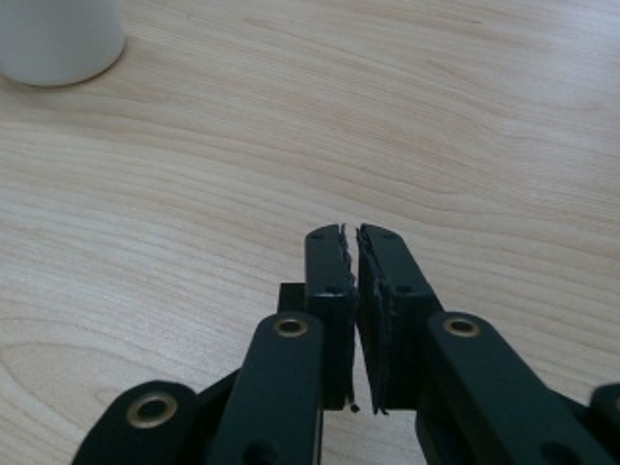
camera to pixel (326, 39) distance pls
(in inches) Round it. 10 in
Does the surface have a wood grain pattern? Yes, it does.
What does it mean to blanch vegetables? Boil briefly, then cool in ice water.
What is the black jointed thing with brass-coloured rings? A robot gripper.
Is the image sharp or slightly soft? Slightly soft.
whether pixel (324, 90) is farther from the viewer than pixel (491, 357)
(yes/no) yes
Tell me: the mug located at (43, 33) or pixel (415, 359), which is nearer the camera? pixel (415, 359)
